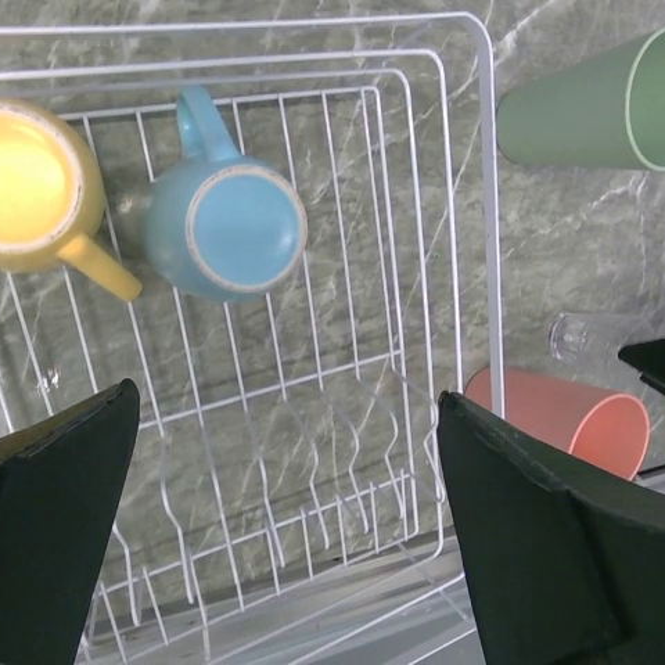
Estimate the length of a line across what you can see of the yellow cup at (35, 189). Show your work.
Actual size ~ 6.5 cm
Edge pixels: (15, 271), (54, 116)
Apparent size = sqrt((54 - 15)**2 + (271 - 116)**2) = 160 px
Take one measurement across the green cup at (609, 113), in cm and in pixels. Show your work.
Actual size ~ 7.9 cm
Edge pixels: (588, 60), (631, 168)
Apparent size = sqrt((631 - 588)**2 + (168 - 60)**2) = 116 px
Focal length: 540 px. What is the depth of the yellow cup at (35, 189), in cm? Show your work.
Depth = focal length * actual size / apparent size = 540 * 6.5 / 160 = 21.9 cm
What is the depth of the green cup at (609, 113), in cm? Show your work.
Depth = focal length * actual size / apparent size = 540 * 7.9 / 116 = 36.8 cm
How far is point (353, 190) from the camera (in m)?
0.405
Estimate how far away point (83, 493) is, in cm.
11.4
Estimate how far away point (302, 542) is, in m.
0.452
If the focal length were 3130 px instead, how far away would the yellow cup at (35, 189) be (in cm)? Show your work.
Depth = focal length * actual size / apparent size = 3130 * 6.5 / 160 = 127.2 cm
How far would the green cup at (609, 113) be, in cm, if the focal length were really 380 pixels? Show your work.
Depth = focal length * actual size / apparent size = 380 * 7.9 / 116 = 25.9 cm
